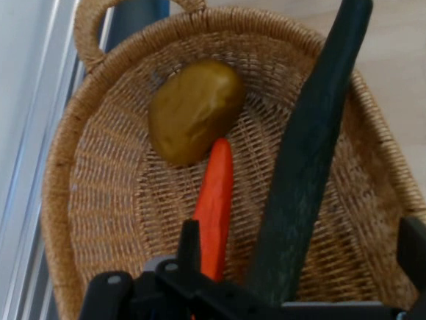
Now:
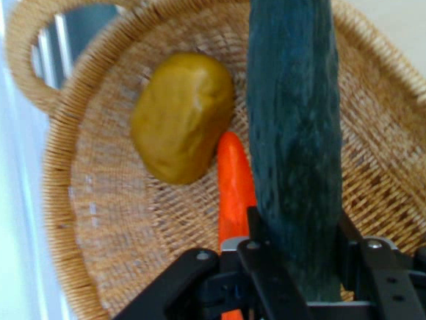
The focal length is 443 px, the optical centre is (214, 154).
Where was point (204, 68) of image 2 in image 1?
[227, 76]
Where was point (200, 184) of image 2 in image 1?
[187, 171]
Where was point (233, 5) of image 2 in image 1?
[267, 38]
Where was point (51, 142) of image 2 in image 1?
[80, 92]
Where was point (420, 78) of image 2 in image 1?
[388, 131]
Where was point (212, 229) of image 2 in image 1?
[185, 212]
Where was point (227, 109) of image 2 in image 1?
[233, 117]
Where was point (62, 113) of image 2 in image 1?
[99, 73]
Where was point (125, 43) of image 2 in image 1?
[172, 37]
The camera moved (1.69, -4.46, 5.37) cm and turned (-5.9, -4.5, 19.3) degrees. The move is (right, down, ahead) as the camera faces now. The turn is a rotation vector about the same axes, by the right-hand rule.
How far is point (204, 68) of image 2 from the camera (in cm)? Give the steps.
Match in image 1: (227, 76)
Lens distortion: small
Corrected for the turn = (227, 76) rotated by (5.9, 4.5, -19.3) degrees = (227, 23)
Disparity in y = 23 - 68 = -45 px
Pixels from centre = 23 - 154 = -131 px
Depth = (focal length * move down - pixels from centre * move ahead) / disparity = (443 * (-4.46) - (-131) * 5.37) / (-45) = (-1975.78 - (-703.47)) / (-45) = -1272.31 / (-45) = 28.3 cm
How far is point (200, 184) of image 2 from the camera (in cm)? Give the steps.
Match in image 1: (187, 171)
Lens distortion: small
Corrected for the turn = (187, 171) rotated by (5.9, 4.5, -19.3) degrees = (221, 128)
Disparity in y = 128 - 184 = -56 px
Pixels from centre = 128 - 154 = -26 px
Depth = (focal length * move down - pixels from centre * move ahead) / disparity = (443 * (-4.46) - (-26) * 5.37) / (-56) = (-1975.78 - (-139.62)) / (-56) = -1836.16 / (-56) = 32.8 cm
